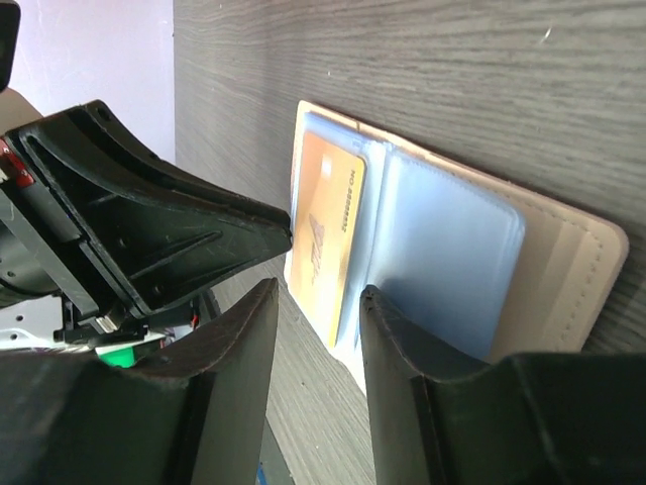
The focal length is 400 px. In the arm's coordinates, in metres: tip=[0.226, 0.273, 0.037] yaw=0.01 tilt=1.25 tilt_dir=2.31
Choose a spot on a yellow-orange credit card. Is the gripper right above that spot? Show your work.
Yellow-orange credit card: pixel (330, 174)
Where the gripper would land: (371, 284)
Error right in the picture ≈ -0.018 m
Error up in the picture ≈ 0.045 m
Picture right, in the arm's axes = (cos(yaw), sin(yaw)) = (cos(0.01), sin(0.01)) = (1.000, 0.010)
Picture up, in the arm's axes = (-sin(yaw), cos(yaw)) = (-0.010, 1.000)
Move = error right · picture right + error up · picture up = -0.018 · (1.000, 0.010) + 0.045 · (-0.010, 1.000) = (-0.018, 0.045) m
New position = tip + move = (0.226, 0.273) + (-0.018, 0.045) = (0.208, 0.318) m
Length of the move = √((-0.018)² + 0.045²) = 0.048 m
Lined up (within 0.02 m)? 0.048 ≥ 0.02, so no
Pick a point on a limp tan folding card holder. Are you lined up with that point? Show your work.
Limp tan folding card holder: pixel (572, 253)
Where the gripper would land: (371, 284)
Error right in the picture ≈ 0.080 m
Error up in the picture ≈ 0.021 m
Picture right, in the arm's axes = (cos(yaw), sin(yaw)) = (cos(0.01), sin(0.01)) = (1.000, 0.010)
Picture up, in the arm's axes = (-sin(yaw), cos(yaw)) = (-0.010, 1.000)
Move = error right · picture right + error up · picture up = 0.080 · (1.000, 0.010) + 0.021 · (-0.010, 1.000) = (0.080, 0.022) m
New position = tip + move = (0.226, 0.273) + (0.080, 0.022) = (0.306, 0.295) m
Length of the move = √(0.080² + 0.022²) = 0.083 m
Lined up (within 0.02 m)? 0.083 ≥ 0.02, so no
